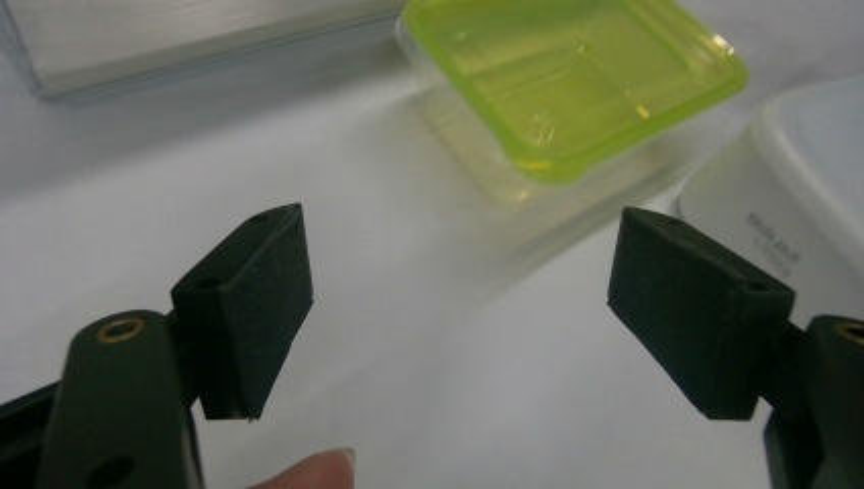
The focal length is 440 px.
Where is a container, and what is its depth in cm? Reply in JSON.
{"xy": [559, 76], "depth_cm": 25.5}
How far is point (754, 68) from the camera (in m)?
0.312
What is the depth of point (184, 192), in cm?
18.5
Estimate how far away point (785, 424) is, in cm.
7.0
